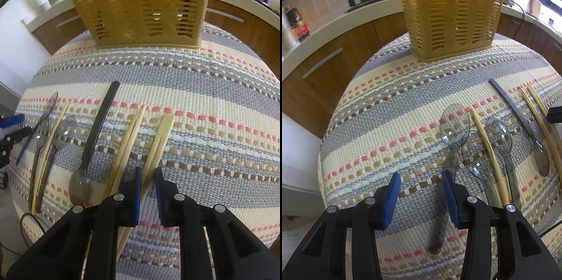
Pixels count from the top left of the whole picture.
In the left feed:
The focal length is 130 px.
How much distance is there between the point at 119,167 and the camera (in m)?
0.136

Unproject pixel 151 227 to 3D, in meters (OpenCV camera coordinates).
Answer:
(0.010, 0.093, 0.118)

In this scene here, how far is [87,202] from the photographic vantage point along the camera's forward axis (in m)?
0.134

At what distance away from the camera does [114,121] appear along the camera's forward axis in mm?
152

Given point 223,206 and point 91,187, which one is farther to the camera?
point 91,187

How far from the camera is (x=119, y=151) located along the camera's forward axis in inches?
5.52

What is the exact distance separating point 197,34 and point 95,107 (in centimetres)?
18.0

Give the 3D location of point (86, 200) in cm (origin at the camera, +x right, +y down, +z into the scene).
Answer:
(-6.4, 7.0, 13.4)

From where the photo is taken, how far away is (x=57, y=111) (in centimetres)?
17.4

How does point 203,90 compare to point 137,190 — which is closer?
point 137,190

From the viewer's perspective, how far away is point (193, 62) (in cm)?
15.2

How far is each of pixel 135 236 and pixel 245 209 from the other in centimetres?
13.2

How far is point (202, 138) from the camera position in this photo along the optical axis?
130 mm

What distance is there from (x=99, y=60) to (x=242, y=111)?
0.742 ft

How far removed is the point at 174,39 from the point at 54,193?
0.279 m

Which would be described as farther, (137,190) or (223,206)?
(137,190)

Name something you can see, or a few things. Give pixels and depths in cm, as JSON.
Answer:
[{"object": "striped mat", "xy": [224, 133], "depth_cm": 12.6}]

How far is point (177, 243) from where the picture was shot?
108 millimetres
